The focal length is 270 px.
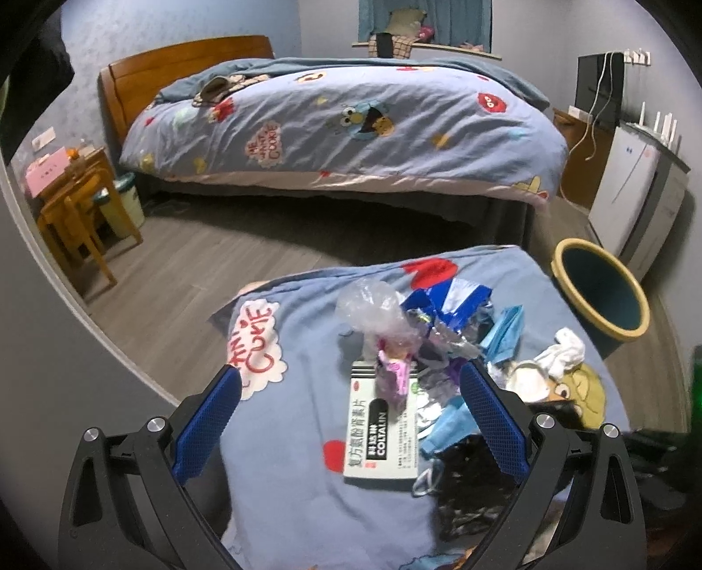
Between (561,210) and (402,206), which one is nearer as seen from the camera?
(402,206)

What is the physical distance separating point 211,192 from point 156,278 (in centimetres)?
45.2

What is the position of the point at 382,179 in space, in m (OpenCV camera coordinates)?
(0.076, -0.258, 0.630)

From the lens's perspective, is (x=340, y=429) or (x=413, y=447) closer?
(x=413, y=447)

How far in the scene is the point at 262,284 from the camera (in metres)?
0.394

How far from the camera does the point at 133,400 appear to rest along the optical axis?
0.156 meters

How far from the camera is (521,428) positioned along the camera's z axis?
63 millimetres

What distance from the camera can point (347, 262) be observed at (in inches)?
31.34

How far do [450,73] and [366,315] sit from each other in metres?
0.724

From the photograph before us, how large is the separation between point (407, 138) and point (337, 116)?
205mm

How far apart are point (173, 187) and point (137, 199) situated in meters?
0.217

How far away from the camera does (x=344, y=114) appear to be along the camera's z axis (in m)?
0.620

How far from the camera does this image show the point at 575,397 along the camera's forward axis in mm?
245

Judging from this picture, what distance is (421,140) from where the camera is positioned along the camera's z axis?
0.564 meters

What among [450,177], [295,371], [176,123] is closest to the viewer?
[295,371]

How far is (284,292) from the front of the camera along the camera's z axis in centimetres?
38.4

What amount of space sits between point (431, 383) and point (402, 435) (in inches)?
3.08

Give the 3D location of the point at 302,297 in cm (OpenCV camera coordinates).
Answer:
(-6.7, 1.7, 37.0)

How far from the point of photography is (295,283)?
1.289ft

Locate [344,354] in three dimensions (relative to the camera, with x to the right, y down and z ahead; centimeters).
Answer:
(-0.8, 8.4, 32.4)

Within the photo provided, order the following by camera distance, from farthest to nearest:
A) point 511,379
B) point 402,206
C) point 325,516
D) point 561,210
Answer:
1. point 561,210
2. point 402,206
3. point 511,379
4. point 325,516

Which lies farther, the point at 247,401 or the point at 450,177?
the point at 450,177

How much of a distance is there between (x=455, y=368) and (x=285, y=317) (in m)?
0.223
